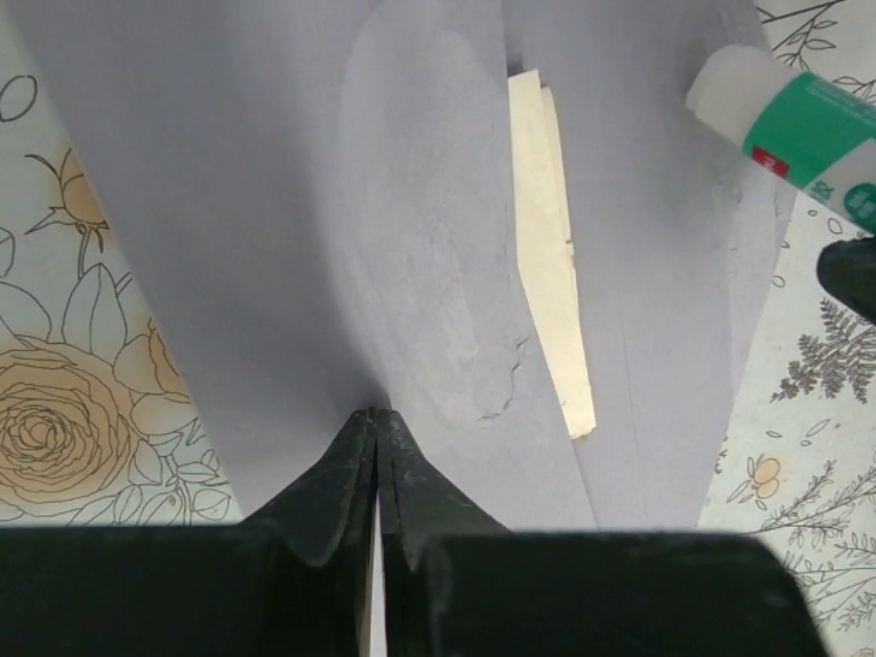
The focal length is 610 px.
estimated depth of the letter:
0.15 meters
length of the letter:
0.09 meters
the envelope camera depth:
0.13 meters
